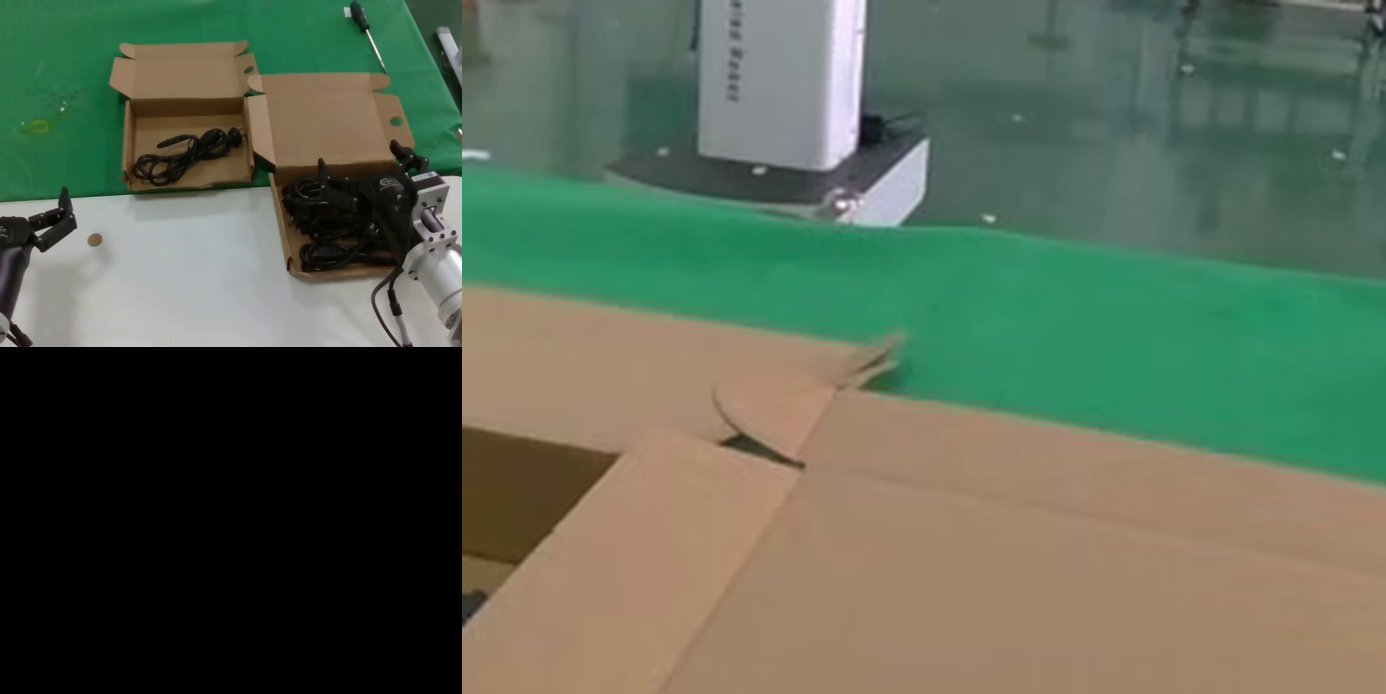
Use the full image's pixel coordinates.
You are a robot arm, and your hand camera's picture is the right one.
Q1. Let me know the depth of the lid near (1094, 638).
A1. 0.410 m from the camera.

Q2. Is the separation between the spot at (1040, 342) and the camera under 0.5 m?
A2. No.

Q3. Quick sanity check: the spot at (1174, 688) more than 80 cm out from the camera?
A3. No.

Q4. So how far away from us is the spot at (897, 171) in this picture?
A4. The spot at (897, 171) sits about 2.779 m away.

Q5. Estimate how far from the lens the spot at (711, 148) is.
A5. Its depth is about 2.660 m.

